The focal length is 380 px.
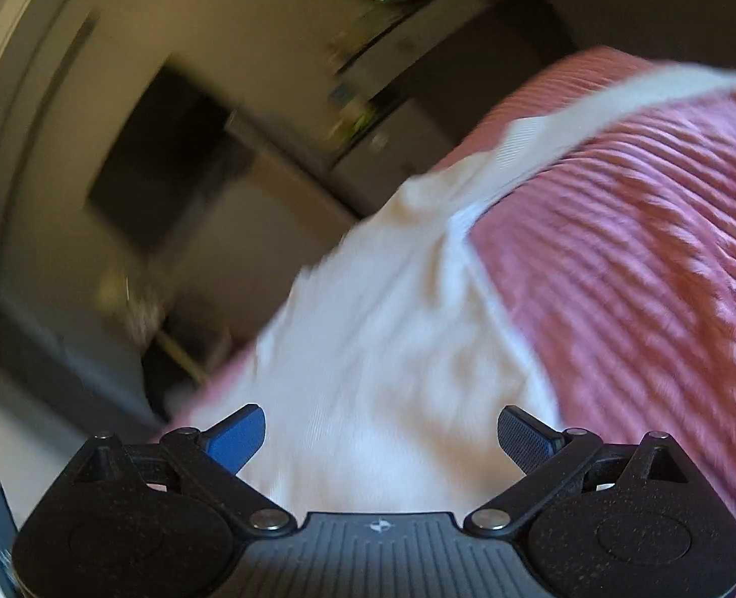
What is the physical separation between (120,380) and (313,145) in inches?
88.05

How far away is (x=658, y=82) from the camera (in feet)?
0.93

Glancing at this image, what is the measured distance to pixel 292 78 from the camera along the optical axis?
149.5 cm

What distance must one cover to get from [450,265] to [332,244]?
172.9cm

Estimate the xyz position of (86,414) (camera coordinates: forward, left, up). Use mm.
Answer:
(2563, 2551, -986)

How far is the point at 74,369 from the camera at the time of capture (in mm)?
2307

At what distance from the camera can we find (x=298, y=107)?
5.176 ft

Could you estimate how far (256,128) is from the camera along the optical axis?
142.6 cm

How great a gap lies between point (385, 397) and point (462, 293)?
0.11 meters

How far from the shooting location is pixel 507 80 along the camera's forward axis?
156.6 cm

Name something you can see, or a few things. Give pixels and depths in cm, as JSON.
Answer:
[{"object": "sweater", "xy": [385, 343], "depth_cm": 36.2}]

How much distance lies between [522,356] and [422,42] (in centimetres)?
133.8

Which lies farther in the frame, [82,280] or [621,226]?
[82,280]

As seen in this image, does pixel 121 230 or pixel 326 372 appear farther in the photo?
pixel 121 230

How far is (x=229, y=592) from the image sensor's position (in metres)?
0.04

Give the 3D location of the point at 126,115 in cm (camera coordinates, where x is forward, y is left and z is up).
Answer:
(147.8, 125.4, 97.0)

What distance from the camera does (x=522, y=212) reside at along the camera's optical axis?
12.13 inches

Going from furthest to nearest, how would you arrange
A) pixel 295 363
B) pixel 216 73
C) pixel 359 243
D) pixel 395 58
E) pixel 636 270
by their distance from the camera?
1. pixel 216 73
2. pixel 395 58
3. pixel 359 243
4. pixel 295 363
5. pixel 636 270
